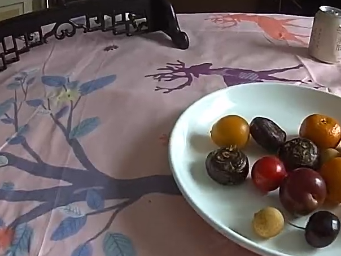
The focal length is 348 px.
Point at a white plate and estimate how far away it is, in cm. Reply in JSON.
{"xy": [196, 128], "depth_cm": 35.7}
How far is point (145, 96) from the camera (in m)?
0.429
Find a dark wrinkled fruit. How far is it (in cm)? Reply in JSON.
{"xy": [227, 166], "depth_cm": 30.6}
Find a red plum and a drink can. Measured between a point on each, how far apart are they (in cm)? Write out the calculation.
Red plum: at (303, 191), depth ≈ 27.2 cm
Drink can: at (331, 34), depth ≈ 51.5 cm
Difference in the image plane ≈ 27.7 cm
Depth difference = 51.5 − 27.2 = 24.3 cm
Distance = √(difference in the image plane² + depth difference²) = √(27.7² + 24.3²) = 36.8 cm
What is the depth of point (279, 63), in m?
0.529
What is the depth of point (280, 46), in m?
0.588
